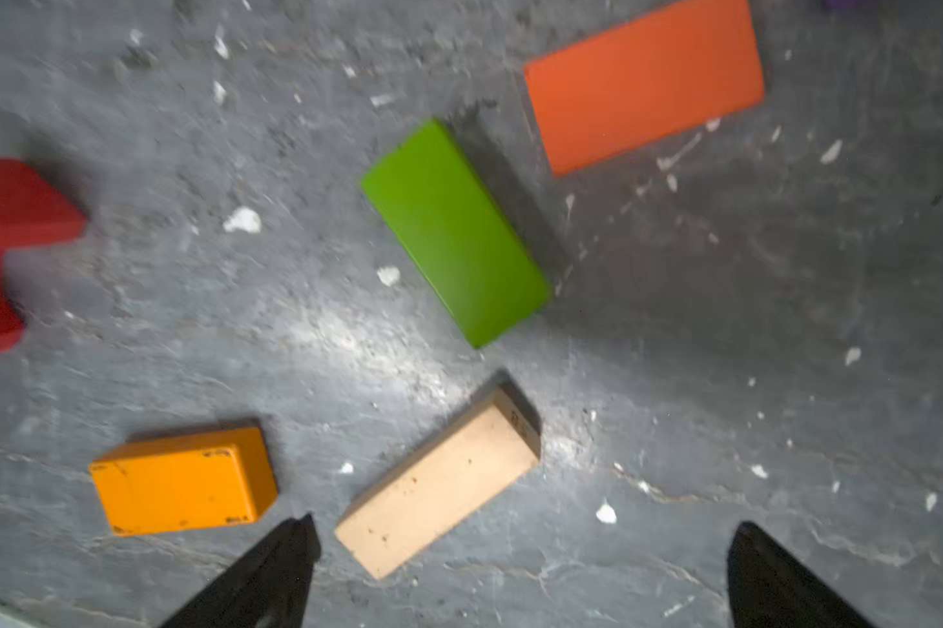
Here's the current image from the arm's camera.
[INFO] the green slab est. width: 1.2 inches
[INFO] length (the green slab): 2.3 inches
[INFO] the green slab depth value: 5.0 inches
